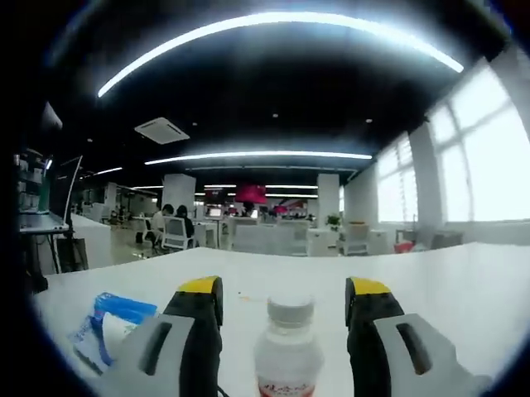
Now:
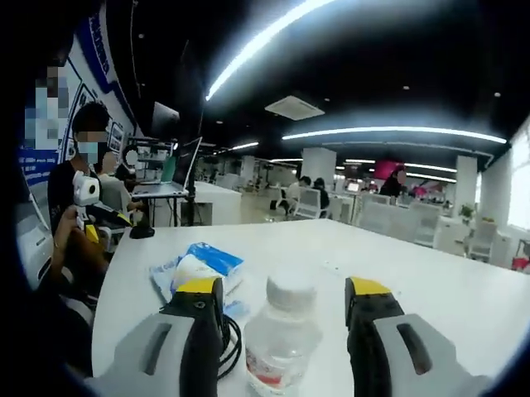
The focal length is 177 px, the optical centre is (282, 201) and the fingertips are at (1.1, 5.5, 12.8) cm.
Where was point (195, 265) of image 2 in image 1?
[121, 324]
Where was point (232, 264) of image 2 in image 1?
[149, 313]
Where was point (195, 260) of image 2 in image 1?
[117, 319]
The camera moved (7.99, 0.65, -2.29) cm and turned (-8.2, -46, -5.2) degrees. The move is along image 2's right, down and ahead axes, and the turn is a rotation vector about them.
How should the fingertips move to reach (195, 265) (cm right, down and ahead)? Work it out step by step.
In image 1: (121, 324)
Lens distortion: too large to triangulate
Depth: about 26.0 cm
Right of the camera: about -14.7 cm
Down from the camera: about 10.8 cm
From the fingertips = (right, down, depth) - fingertips = (-14.7, 10.8, 26.0) - (1.1, 5.5, 12.8) = (-15.8, 5.3, 13.2) cm
Would the fingertips close on that exact spot? no
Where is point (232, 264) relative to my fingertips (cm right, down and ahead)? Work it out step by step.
In image 1: (149, 313)
Lens distortion: too large to triangulate
Depth: about 33.9 cm
Right of the camera: about -10.3 cm
Down from the camera: about 13.0 cm
From the fingertips = (right, down, depth) - fingertips = (-10.3, 13.0, 33.9) - (1.1, 5.5, 12.8) = (-11.4, 7.5, 21.1) cm
Would the fingertips close on that exact spot? no
